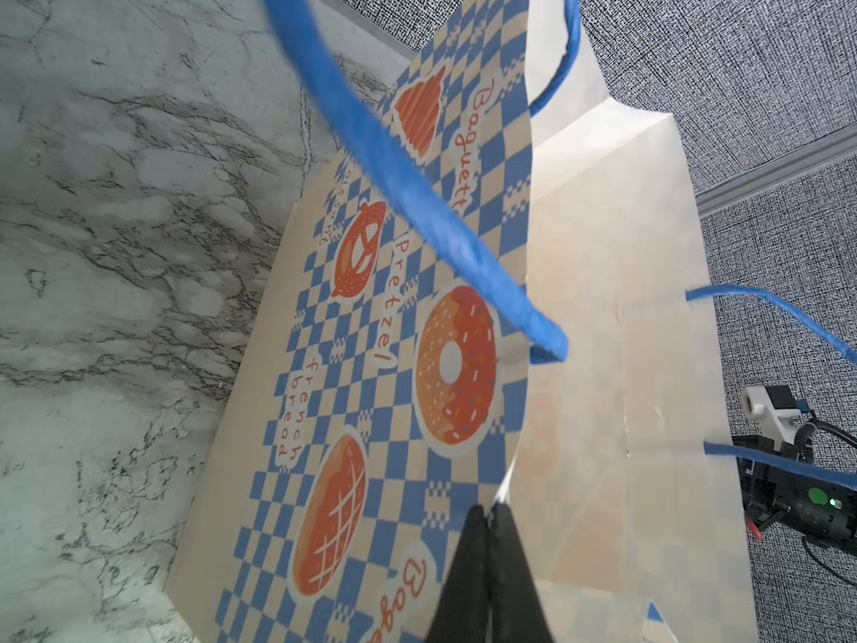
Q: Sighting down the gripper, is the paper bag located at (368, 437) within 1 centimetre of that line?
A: nope
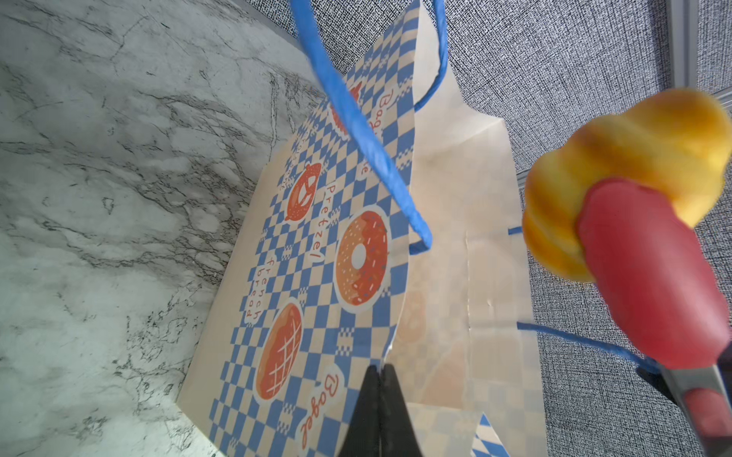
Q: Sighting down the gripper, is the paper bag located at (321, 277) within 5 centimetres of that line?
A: yep
